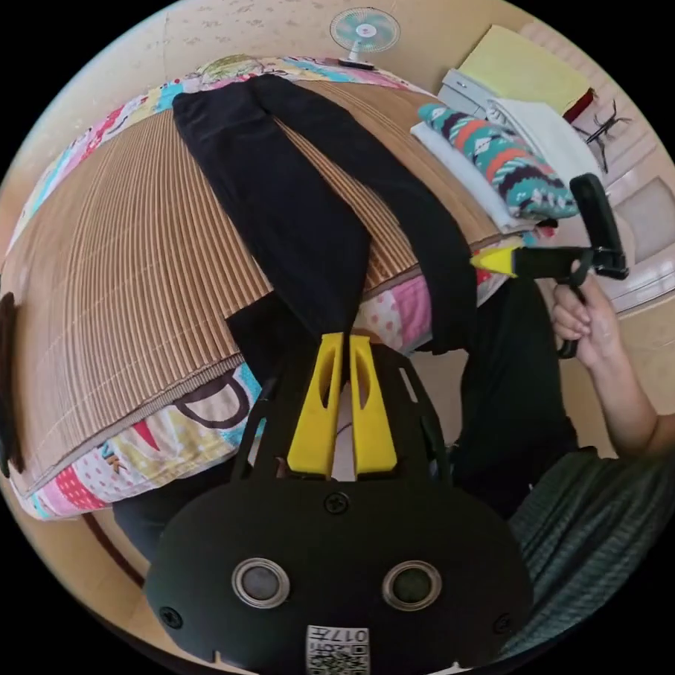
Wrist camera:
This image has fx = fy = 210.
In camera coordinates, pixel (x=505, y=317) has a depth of 39 centimetres.
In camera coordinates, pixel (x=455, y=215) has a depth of 34 centimetres.
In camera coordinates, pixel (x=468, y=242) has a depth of 32 centimetres.
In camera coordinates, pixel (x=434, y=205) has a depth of 31 centimetres.
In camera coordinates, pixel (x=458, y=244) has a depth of 30 centimetres.
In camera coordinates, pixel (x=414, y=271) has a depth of 27 centimetres.
